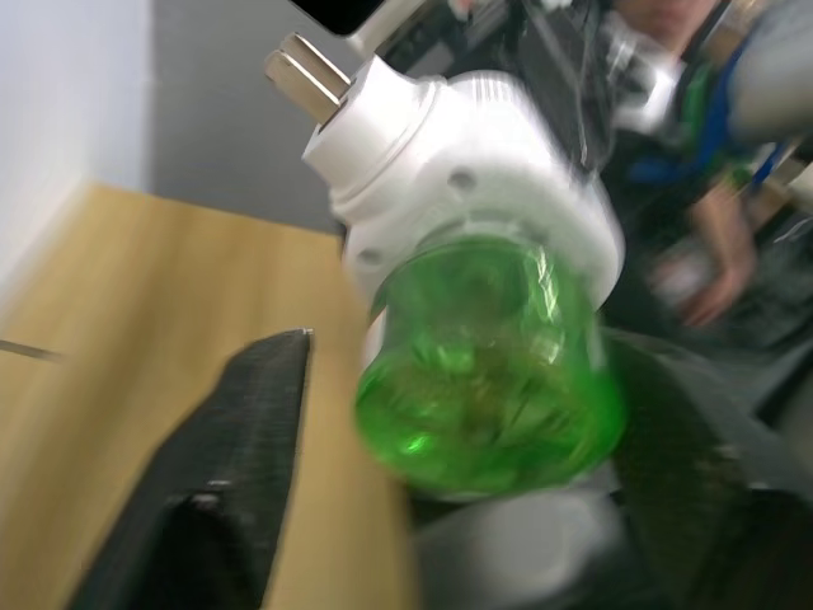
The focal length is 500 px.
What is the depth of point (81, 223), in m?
0.45
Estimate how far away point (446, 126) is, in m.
0.09
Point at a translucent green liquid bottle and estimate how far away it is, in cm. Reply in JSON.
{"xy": [487, 397], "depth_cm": 7.5}
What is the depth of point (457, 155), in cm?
9.2
